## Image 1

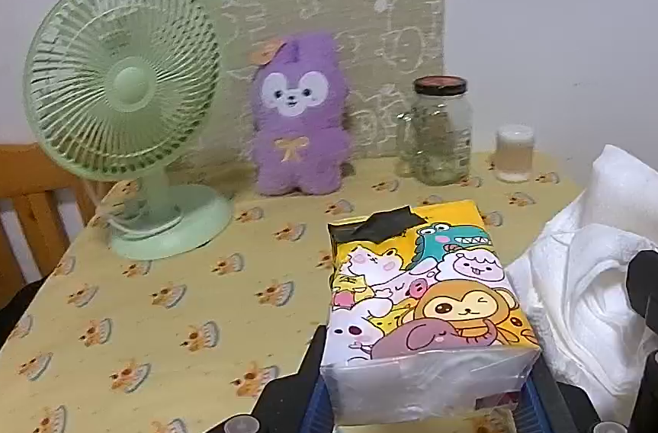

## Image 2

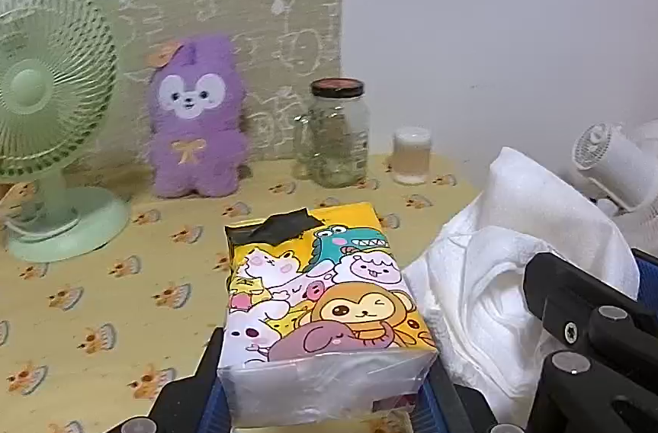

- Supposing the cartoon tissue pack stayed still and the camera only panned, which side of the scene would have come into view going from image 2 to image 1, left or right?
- Left.
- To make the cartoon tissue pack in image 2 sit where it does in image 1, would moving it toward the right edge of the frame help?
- Yes.
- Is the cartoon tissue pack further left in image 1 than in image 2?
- No.
